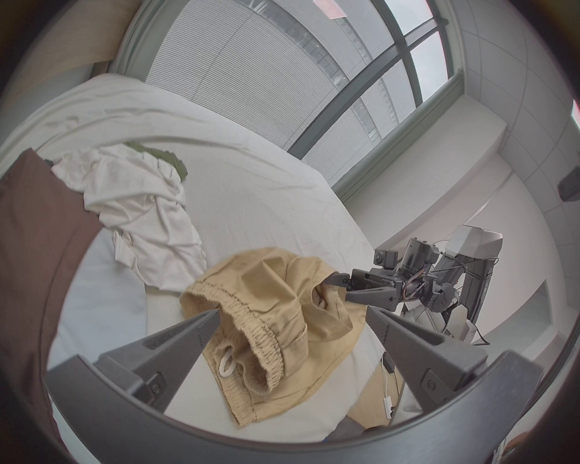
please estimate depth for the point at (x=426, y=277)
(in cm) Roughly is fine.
24
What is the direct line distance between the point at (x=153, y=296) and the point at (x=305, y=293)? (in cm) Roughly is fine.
21
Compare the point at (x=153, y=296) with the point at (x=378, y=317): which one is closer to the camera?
point at (x=378, y=317)
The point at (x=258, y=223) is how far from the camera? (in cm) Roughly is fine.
40
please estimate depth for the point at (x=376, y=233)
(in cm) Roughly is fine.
185
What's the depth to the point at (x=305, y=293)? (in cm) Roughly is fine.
22
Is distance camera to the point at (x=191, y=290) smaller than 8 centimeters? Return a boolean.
false
